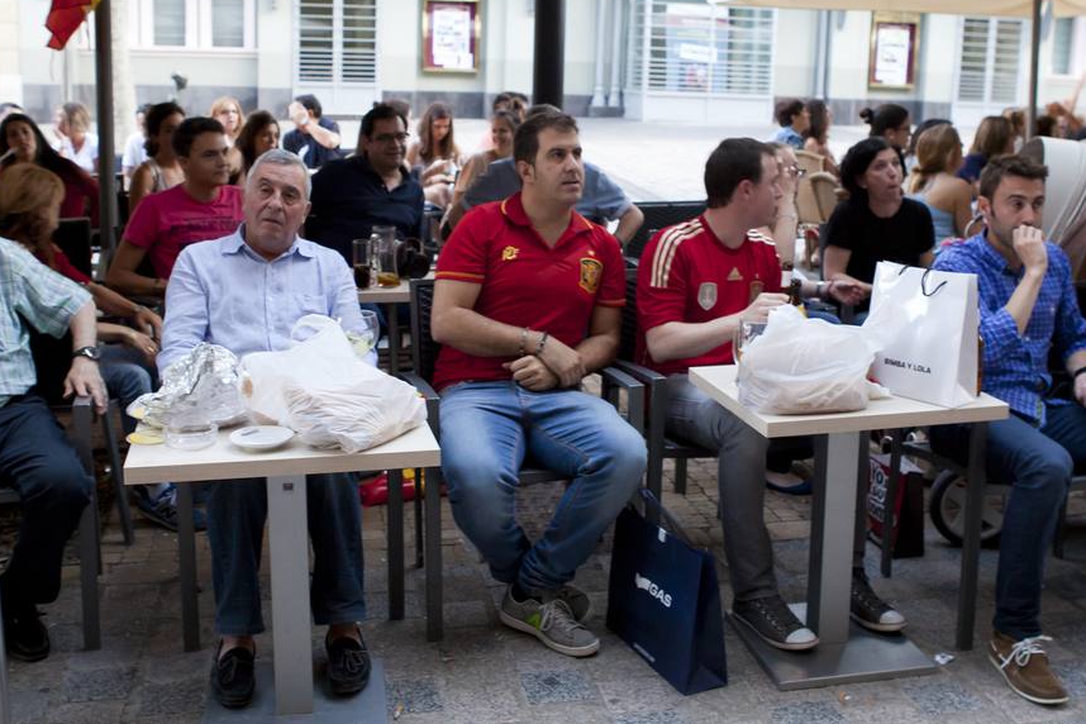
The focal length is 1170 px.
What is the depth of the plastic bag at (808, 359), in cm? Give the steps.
Opposite edges: (737, 359), (873, 359)
Real size ~ 33.9 cm
Size in pixels = 873 - 737 = 136 px
Depth = focal length * real size / size in pixels = 1170 * 33.9 / 136 = 291.6 cm
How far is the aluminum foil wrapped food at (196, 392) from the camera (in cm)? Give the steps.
Opposite edges: (131, 410), (246, 410)
Real size ~ 26.7 cm
Size in pixels = 246 - 131 = 115 px
Depth = focal length * real size / size in pixels = 1170 * 26.7 / 115 = 271.6 cm
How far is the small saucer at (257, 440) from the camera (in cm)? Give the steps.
Opposite edges: (228, 438), (293, 438)
Real size ~ 14.5 cm
Size in pixels = 293 - 228 = 65 px
Depth = focal length * real size / size in pixels = 1170 * 14.5 / 65 = 261.0 cm
